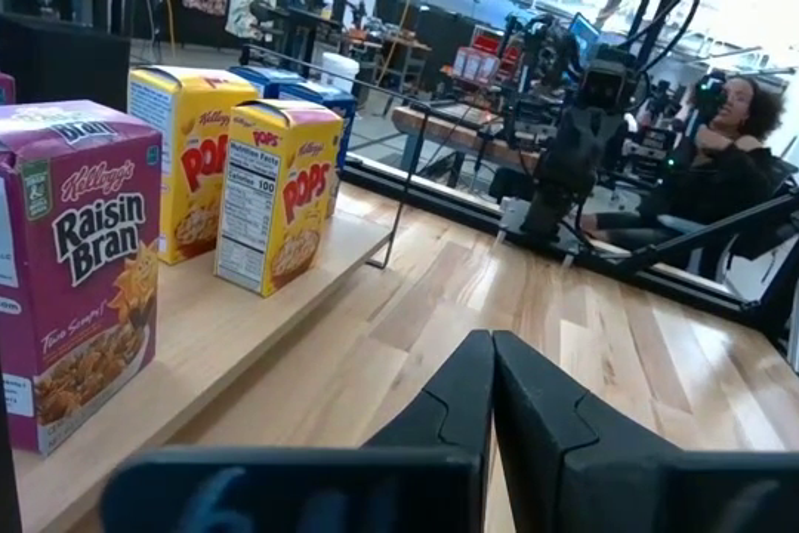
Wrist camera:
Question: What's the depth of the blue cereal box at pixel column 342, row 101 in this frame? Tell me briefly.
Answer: Approximately 43.8 cm.

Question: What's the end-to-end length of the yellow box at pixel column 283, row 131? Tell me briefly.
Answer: Around 13.0 cm long.

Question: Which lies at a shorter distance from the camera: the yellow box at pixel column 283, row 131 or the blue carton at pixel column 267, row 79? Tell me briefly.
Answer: That would be the yellow box.

